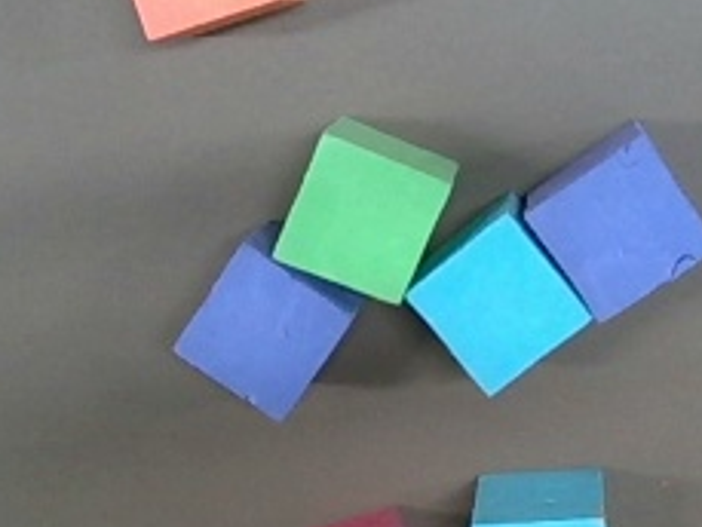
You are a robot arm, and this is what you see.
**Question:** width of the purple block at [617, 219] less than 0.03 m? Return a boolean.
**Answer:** False

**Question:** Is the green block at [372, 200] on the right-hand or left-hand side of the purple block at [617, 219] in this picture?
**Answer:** Left.

